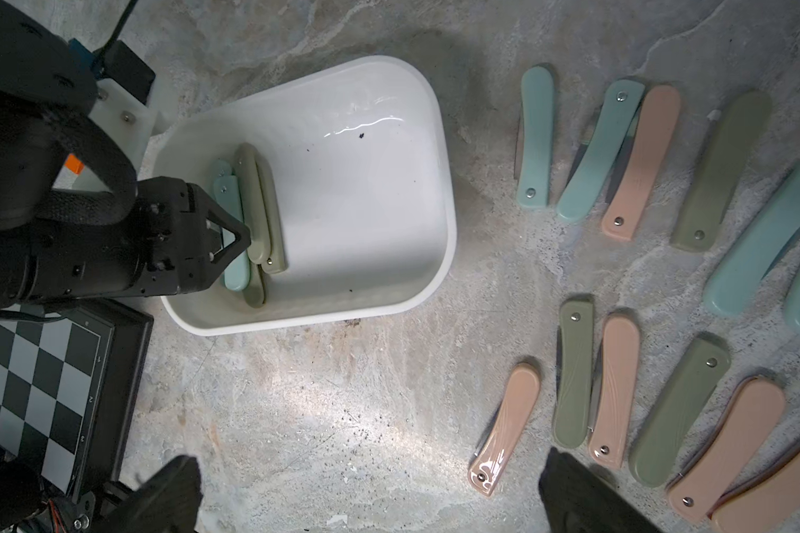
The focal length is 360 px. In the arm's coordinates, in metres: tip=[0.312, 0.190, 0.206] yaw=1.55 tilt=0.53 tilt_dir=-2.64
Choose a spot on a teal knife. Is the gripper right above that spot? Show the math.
Teal knife: at (727, 281)
Spot straight below the gripper: (435, 336)
Offset right in the picture ≈ 0.185 m
Offset up in the picture ≈ 0.045 m
Picture right, in the arm's axes = (cos(yaw), sin(yaw)) = (cos(1.55), sin(1.55)) = (0.021, 1.000)
Picture up, in the arm's axes = (-sin(yaw), cos(yaw)) = (-1.000, 0.021)
Move = offset right × picture right + offset up × picture up = 0.185 × (0.021, 1.000) + 0.045 × (-1.000, 0.021) = (-0.041, 0.186) m
New position = tip + move = (0.312, 0.190) + (-0.041, 0.186) = (0.271, 0.376) m
Length of the move = √((-0.041)² + 0.186²) = 0.190 m
Lined up (within 0.02 m)? 0.190 ≥ 0.02, so no
